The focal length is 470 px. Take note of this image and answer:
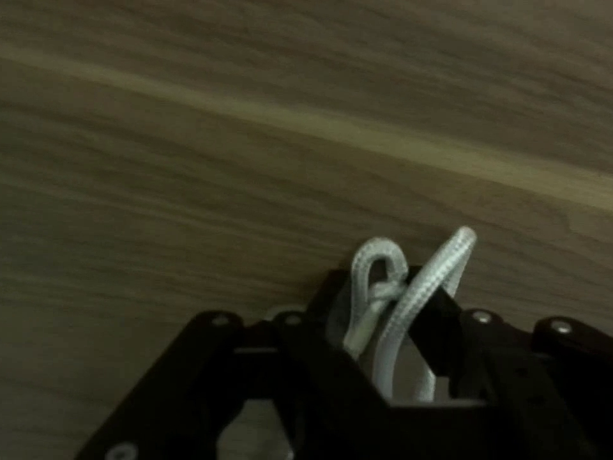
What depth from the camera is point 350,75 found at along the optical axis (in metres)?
0.141

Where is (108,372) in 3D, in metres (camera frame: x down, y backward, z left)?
(0.051, -0.167, 0.072)

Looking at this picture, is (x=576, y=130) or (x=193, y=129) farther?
(x=576, y=130)

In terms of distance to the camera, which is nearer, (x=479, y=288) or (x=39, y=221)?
(x=39, y=221)

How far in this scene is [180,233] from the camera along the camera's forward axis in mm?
151

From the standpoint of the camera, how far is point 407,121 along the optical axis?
14.9 centimetres

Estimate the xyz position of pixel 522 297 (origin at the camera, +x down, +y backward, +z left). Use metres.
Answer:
(0.026, -0.187, -0.085)

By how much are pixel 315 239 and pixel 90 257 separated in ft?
0.242

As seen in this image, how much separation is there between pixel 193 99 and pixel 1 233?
72 mm

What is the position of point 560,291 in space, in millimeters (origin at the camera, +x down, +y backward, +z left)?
(24, -189, -100)

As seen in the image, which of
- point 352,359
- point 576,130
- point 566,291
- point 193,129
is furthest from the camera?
point 566,291

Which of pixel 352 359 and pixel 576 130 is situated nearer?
pixel 352 359

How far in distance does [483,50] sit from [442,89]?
0.053 feet

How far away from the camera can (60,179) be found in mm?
138

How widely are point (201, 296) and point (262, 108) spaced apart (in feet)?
0.220

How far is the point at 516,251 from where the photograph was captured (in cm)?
17.7

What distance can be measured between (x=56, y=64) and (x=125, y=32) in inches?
0.82

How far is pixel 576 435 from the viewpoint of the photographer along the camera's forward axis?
0.078 metres

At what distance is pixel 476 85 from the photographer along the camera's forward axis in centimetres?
14.9

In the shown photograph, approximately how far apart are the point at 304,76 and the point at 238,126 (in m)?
0.024

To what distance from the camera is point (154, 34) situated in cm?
12.7

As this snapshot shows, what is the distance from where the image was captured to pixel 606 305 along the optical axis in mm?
196

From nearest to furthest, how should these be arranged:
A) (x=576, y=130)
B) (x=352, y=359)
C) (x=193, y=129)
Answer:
1. (x=352, y=359)
2. (x=193, y=129)
3. (x=576, y=130)
